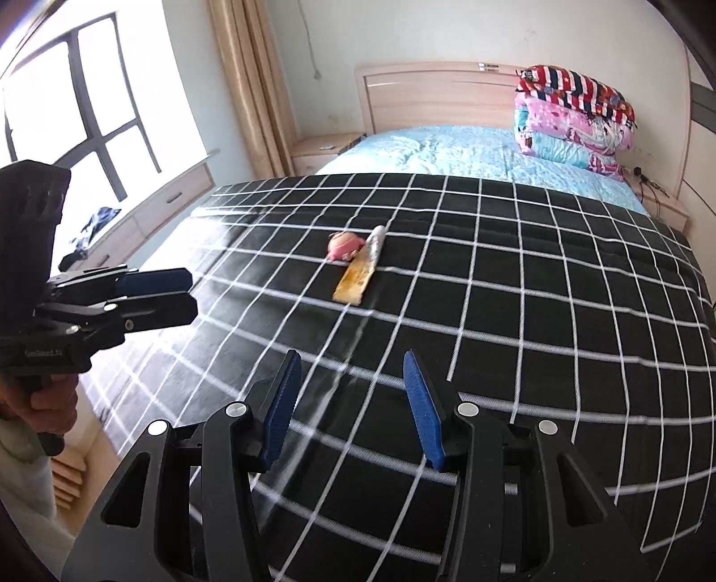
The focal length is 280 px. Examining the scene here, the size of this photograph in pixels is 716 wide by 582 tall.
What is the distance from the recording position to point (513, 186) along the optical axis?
310 mm

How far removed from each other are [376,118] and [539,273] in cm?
188.8

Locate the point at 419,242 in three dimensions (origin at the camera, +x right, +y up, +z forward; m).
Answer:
(0.063, 0.050, 0.268)

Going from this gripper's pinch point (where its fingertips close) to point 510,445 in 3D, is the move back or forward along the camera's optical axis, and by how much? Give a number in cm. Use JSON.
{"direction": "back", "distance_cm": 6.7}

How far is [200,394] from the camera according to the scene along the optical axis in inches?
7.77

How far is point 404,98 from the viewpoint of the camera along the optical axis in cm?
147.2

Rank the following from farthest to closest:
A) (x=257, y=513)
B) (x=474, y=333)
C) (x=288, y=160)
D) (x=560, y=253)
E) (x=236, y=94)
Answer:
(x=288, y=160) → (x=236, y=94) → (x=560, y=253) → (x=474, y=333) → (x=257, y=513)

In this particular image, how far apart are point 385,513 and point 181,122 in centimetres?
199.6

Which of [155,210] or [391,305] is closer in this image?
[391,305]

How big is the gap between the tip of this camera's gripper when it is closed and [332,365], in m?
0.072

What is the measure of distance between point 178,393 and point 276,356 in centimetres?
10.6

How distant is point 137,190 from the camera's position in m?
1.385

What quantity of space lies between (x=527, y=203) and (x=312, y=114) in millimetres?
2096

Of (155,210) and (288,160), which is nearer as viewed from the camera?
(155,210)

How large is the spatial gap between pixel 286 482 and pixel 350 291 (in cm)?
16.1

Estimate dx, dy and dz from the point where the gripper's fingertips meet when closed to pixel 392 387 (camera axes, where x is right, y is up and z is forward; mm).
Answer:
(23, -26, 46)

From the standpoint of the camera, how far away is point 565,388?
0.140 meters

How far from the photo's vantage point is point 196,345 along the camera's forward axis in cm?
23.6

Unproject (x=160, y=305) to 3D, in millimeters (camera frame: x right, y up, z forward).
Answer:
(-99, -6, 113)

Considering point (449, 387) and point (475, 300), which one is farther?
point (475, 300)

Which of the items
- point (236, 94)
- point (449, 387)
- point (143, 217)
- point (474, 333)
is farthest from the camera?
point (236, 94)

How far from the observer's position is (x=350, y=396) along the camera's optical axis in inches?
6.98

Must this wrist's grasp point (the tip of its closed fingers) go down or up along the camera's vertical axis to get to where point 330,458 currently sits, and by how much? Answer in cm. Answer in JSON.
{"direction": "down", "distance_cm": 6.7}

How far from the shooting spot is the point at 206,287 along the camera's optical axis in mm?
296

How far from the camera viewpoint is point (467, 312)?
202 mm

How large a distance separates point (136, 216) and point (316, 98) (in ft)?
4.986

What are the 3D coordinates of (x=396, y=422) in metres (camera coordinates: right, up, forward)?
(0.025, -0.081, 0.159)
